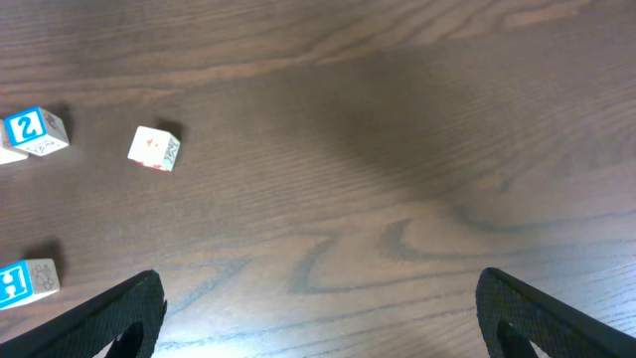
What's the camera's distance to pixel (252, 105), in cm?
Estimated at 32.9cm.
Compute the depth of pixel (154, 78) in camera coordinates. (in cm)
32.8cm, roughly.
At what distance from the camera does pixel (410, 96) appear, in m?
It's roughly 0.345m from the lens.
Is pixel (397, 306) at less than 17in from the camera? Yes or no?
Yes.
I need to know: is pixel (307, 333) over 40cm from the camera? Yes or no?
No.
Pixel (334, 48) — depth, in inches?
Maybe 13.8in.
